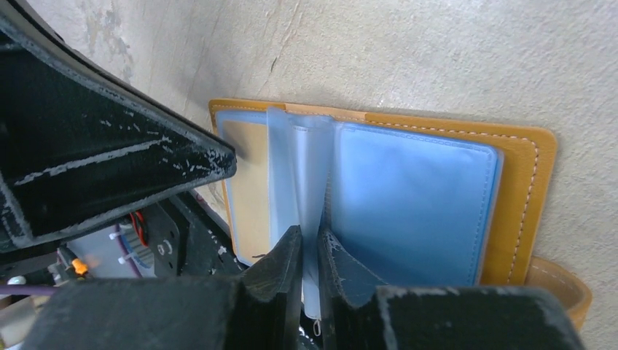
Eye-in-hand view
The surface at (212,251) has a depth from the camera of 23.7 cm.
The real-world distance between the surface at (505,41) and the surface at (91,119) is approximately 13.7 cm.
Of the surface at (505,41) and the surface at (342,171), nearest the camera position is the surface at (505,41).
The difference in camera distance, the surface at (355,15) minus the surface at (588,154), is 2.9 cm.
